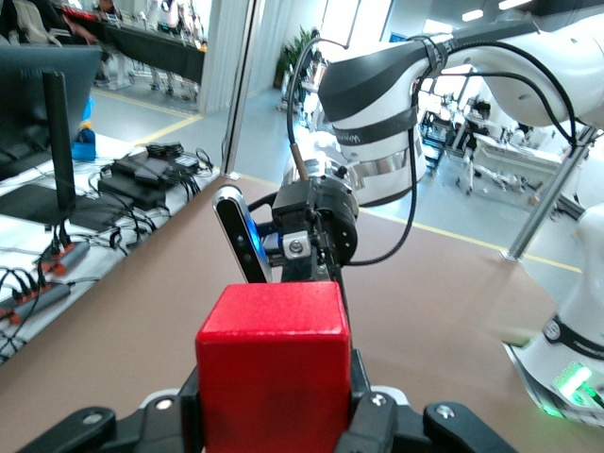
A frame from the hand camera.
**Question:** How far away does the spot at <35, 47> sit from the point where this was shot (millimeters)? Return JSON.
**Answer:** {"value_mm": 804}

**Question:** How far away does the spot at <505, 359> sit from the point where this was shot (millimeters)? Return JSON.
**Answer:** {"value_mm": 876}

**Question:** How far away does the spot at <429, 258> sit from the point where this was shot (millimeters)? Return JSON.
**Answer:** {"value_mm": 1283}

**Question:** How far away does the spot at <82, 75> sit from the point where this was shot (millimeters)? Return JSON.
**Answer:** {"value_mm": 1022}

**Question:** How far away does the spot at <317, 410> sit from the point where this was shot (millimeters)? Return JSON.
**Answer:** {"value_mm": 122}

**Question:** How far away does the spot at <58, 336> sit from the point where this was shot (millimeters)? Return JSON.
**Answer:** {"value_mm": 616}

